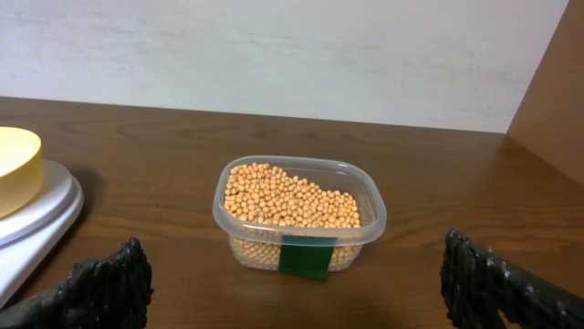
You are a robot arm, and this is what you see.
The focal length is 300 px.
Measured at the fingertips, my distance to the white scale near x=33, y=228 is 0.292 meters.
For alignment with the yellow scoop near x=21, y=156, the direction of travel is left.
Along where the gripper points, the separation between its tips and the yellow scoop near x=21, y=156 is 0.187 meters.
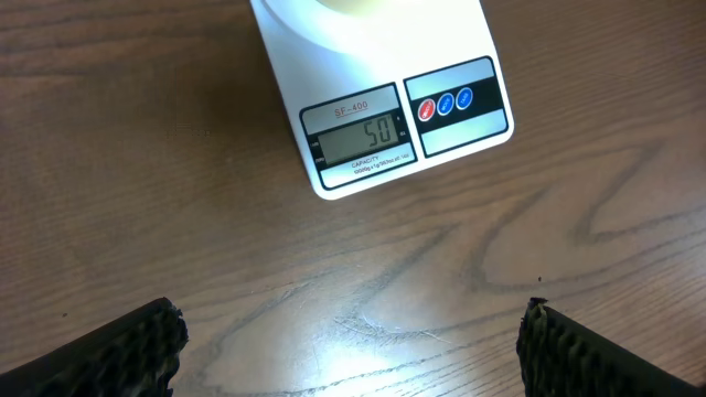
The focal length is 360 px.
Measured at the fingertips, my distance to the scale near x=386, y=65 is 0.188 meters.
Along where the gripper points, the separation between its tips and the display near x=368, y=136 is 0.162 meters.
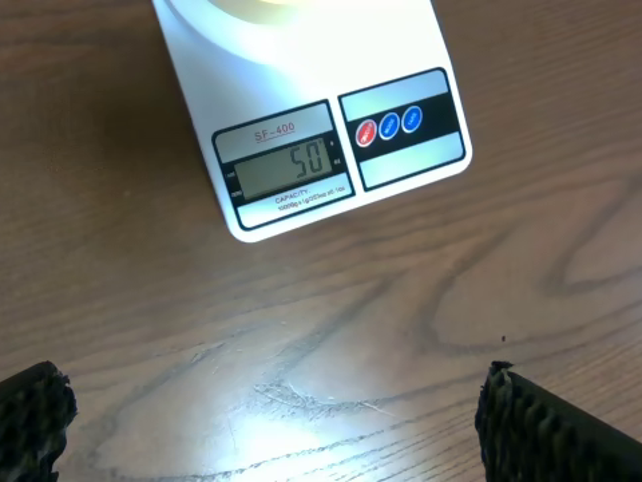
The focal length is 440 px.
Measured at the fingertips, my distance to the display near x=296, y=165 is 0.162 meters.
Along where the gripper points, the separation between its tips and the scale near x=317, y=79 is 0.181 meters.
